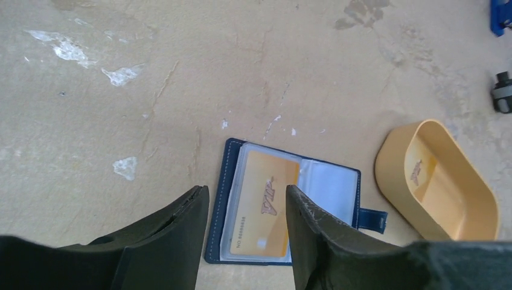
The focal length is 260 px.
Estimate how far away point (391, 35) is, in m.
0.34
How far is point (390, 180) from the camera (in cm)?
27.5
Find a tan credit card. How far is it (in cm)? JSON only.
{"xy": [260, 232], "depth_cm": 21.9}
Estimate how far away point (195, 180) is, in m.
0.21
